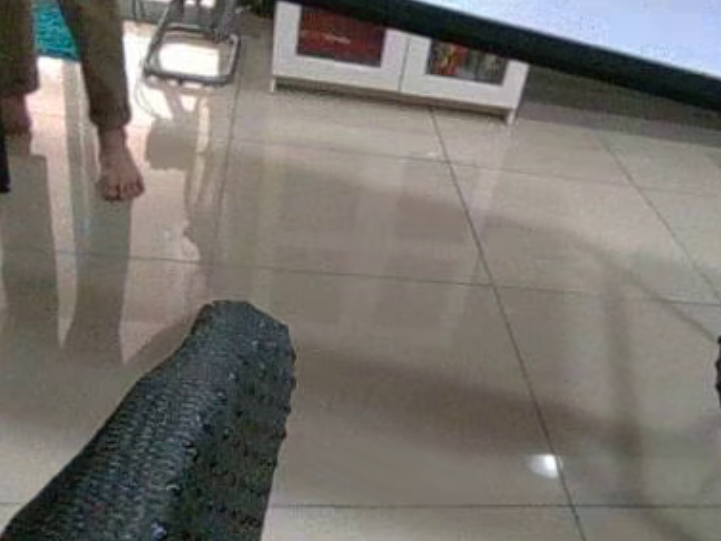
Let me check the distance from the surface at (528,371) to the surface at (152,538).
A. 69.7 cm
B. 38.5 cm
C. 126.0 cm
C. 126.0 cm
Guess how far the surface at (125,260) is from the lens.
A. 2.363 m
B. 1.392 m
B. 1.392 m
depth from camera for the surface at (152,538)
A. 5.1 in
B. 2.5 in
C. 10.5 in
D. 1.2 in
B. 2.5 in
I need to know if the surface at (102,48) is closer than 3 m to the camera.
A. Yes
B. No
A. Yes
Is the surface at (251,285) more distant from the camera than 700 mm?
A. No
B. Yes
B. Yes
